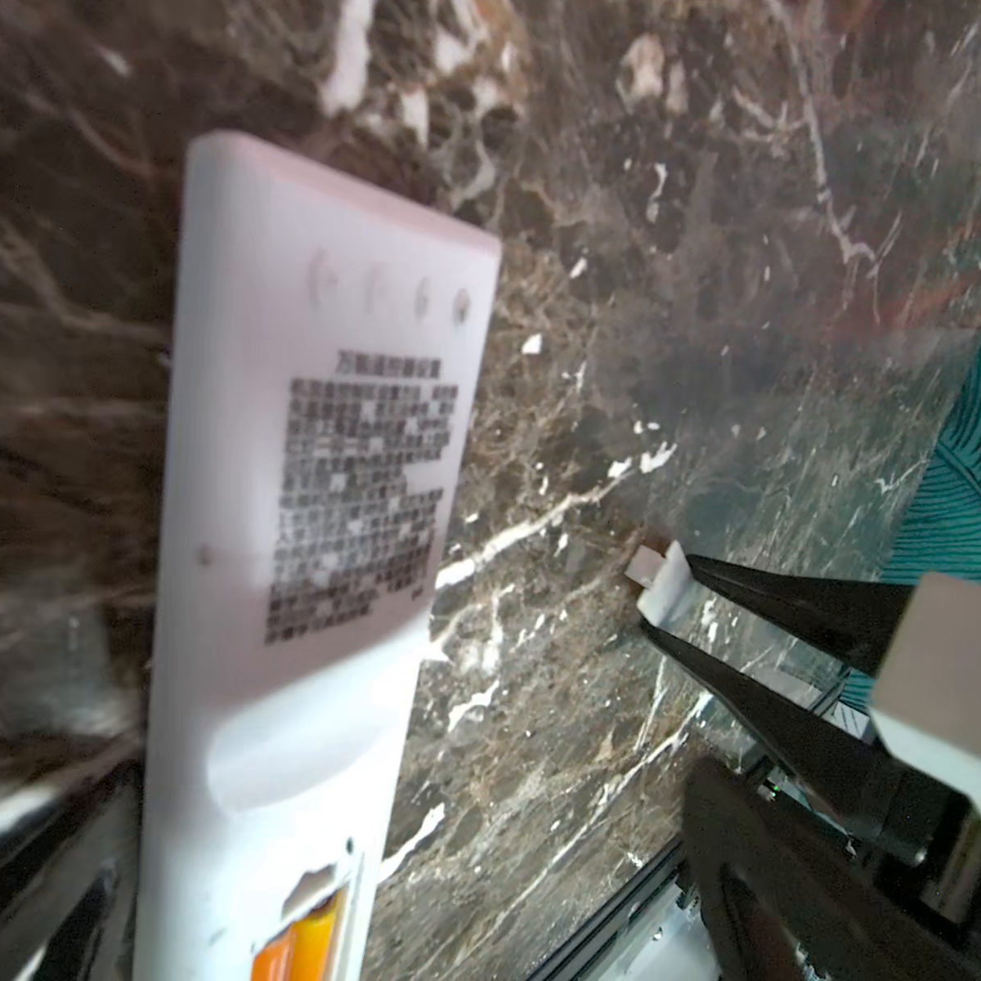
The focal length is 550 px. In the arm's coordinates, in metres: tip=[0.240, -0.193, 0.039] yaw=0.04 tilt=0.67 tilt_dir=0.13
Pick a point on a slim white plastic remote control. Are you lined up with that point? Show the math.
Slim white plastic remote control: pixel (336, 288)
Where the gripper would land if lowered straight down: (352, 729)
Offset right in the picture ≈ 0.001 m
Offset up in the picture ≈ 0.076 m
Picture right, in the arm's axes = (cos(yaw), sin(yaw)) = (cos(0.04), sin(0.04)) = (0.999, 0.040)
Picture up, in the arm's axes = (-sin(yaw), cos(yaw)) = (-0.040, 0.999)
Move = offset right × picture right + offset up × picture up = 0.001 × (0.999, 0.040) + 0.076 × (-0.040, 0.999) = (-0.002, 0.076) m
Goal = tip + move = (0.240, -0.193) + (-0.002, 0.076) = (0.238, -0.117) m
Distance to move = √((-0.002)² + 0.076²) = 0.076 m
Lined up (within 0.02 m)? 0.076 ≥ 0.02, so no
